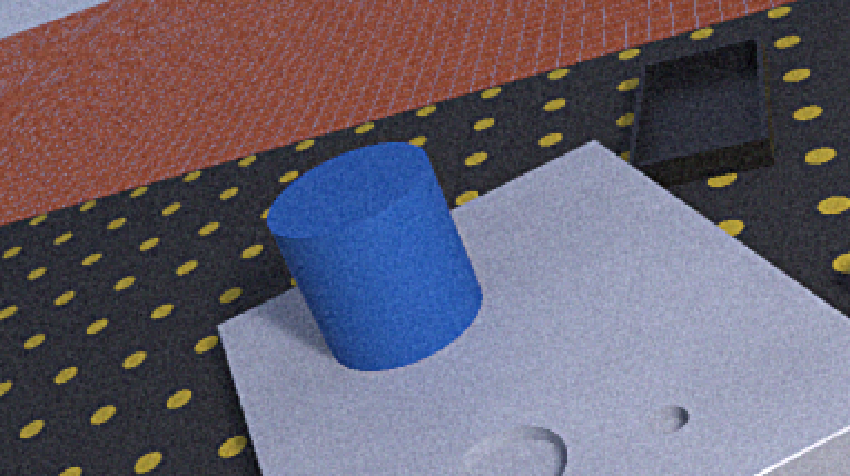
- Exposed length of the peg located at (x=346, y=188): 52 mm
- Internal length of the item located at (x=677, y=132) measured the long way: 85 mm
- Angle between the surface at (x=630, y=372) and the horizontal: 0 deg
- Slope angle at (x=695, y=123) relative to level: 0 deg
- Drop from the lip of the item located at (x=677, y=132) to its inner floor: 9 mm
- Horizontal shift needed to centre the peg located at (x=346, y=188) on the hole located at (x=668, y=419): 112 mm
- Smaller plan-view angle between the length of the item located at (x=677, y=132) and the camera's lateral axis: 77 deg
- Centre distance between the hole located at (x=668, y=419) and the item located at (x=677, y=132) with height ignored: 192 mm
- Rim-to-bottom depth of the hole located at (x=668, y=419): 5 mm
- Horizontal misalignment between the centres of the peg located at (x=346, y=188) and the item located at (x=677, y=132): 156 mm
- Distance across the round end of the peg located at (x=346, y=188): 54 mm
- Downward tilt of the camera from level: 27 deg
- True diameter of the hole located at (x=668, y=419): 11 mm
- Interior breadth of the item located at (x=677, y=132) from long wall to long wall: 46 mm
